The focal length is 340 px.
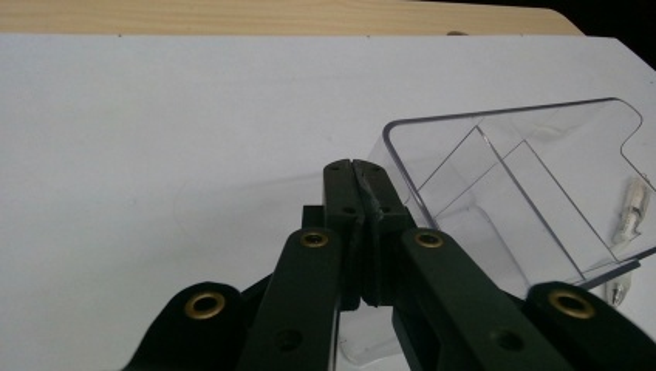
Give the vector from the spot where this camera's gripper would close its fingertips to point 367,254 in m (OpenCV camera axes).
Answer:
(0.000, 0.010, -0.027)

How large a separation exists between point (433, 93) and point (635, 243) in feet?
0.620

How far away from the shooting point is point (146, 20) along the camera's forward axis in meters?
0.270

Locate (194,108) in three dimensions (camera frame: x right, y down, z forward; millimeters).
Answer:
(-86, -49, 214)

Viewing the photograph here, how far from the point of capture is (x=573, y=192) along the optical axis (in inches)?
10.38

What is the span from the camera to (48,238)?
15.4 centimetres

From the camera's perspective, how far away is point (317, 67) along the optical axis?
0.871 ft

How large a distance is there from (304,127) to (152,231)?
0.113m

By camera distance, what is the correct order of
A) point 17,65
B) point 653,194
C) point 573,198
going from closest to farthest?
point 17,65 → point 573,198 → point 653,194

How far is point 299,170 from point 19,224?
0.139 metres

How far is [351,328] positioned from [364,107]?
0.158 metres

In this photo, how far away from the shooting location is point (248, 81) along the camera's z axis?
0.782 feet

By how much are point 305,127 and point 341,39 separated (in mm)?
112

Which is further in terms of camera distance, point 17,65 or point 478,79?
point 478,79

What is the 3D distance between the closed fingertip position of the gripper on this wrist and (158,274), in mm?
106

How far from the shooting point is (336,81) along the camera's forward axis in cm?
26.2

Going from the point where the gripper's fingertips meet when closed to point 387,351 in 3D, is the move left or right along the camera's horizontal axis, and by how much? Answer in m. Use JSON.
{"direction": "right", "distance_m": 0.019}

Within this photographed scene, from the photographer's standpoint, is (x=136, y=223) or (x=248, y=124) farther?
(x=248, y=124)

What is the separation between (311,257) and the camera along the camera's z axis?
69 millimetres

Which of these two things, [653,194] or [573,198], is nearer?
[573,198]

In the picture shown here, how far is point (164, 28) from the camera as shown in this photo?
0.889 feet

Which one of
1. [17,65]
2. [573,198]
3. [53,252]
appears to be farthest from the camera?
[573,198]

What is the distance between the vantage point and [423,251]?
71 millimetres

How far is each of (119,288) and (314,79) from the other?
0.186m

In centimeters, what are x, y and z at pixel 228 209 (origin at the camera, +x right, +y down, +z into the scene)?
(-5.5, 1.3, 18.4)

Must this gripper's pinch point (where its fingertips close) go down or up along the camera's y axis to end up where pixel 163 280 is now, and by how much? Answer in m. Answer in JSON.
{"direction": "down", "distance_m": 0.037}

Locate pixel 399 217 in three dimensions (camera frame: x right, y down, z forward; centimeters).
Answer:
(1.8, 0.8, 8.3)
